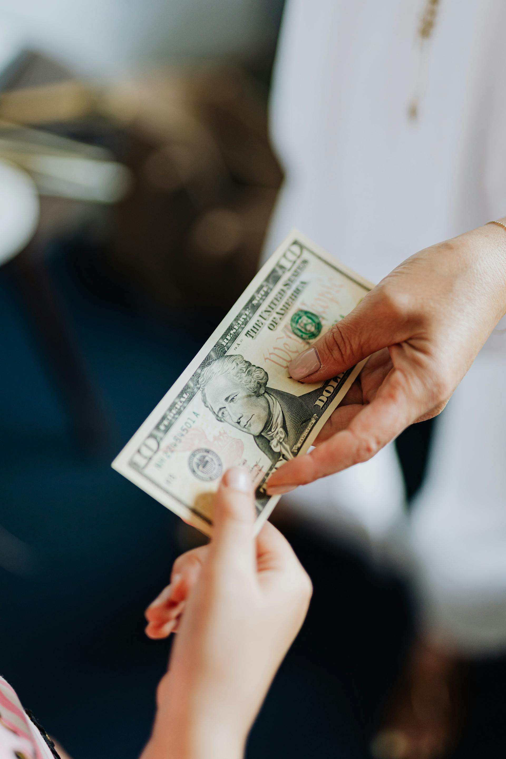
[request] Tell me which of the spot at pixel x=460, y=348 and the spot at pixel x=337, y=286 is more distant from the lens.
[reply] The spot at pixel x=337, y=286
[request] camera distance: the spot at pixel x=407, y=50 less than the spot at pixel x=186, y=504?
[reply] No
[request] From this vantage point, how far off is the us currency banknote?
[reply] 0.283 m
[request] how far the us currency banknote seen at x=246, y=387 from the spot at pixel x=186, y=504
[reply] 0.066 m
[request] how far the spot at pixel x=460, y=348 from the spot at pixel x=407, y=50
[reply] 0.178 m
